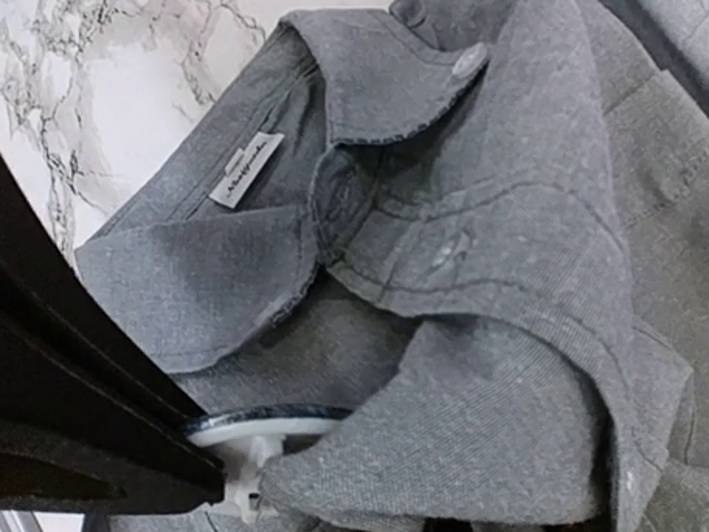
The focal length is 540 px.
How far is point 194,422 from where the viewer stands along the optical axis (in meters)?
0.075

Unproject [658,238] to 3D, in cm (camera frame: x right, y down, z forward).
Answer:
(9.3, -0.7, 14.6)

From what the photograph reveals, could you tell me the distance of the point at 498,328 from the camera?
6.9 centimetres

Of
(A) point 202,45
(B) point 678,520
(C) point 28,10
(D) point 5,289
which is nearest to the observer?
(D) point 5,289

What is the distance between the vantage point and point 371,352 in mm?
154

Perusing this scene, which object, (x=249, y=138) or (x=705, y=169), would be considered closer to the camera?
(x=705, y=169)

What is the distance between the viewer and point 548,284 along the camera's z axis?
6.9 cm

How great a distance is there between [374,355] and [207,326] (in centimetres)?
5.1

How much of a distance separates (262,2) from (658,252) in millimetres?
204

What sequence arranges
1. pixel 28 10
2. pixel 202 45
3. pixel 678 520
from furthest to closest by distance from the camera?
pixel 28 10, pixel 202 45, pixel 678 520

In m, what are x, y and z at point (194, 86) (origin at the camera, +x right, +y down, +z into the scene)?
(-0.074, -0.080, 0.227)

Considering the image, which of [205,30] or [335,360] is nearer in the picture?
[335,360]

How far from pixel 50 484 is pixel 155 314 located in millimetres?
93

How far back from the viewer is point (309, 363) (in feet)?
0.514

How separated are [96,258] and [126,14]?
162 mm

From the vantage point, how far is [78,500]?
0.224 feet

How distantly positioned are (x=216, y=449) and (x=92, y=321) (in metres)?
0.027

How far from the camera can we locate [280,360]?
15.8 cm

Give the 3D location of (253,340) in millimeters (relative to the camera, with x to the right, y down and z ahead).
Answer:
(-30, 22, 159)

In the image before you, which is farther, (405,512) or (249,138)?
(249,138)

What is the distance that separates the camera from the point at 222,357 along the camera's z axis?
154mm

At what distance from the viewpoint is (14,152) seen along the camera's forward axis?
9.63 inches

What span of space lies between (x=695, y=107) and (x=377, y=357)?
128 mm
